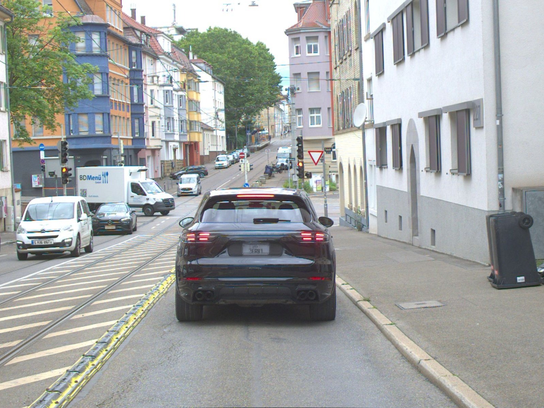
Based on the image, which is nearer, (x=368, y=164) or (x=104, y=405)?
(x=104, y=405)

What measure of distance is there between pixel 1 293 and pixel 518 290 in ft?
30.2

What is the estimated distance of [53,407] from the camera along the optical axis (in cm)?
825

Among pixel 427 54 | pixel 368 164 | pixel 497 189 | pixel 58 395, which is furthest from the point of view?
pixel 368 164

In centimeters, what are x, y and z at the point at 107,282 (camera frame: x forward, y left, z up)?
(2266, 320, -152)

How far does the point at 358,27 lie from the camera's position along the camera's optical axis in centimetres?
4814

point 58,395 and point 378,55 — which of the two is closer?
point 58,395

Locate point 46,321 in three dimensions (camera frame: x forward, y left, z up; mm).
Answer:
(15394, 2975, -1545)

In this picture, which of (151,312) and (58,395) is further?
(151,312)

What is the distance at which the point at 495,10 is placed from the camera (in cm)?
2044

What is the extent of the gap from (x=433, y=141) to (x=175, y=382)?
60.6ft

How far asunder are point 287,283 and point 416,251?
612 inches

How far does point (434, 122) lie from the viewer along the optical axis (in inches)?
1082

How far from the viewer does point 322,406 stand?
881 centimetres

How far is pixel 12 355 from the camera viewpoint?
478 inches

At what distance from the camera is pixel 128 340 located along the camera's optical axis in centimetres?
1271

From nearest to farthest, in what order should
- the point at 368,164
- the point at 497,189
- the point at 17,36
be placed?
the point at 497,189, the point at 368,164, the point at 17,36

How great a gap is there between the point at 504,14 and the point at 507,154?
7.97 feet

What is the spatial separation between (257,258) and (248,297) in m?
0.45

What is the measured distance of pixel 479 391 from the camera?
29.4ft

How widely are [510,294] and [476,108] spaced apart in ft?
20.0

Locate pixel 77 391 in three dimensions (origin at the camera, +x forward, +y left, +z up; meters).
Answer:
(9.12, 1.53, -1.46)

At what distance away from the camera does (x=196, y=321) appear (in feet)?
46.0
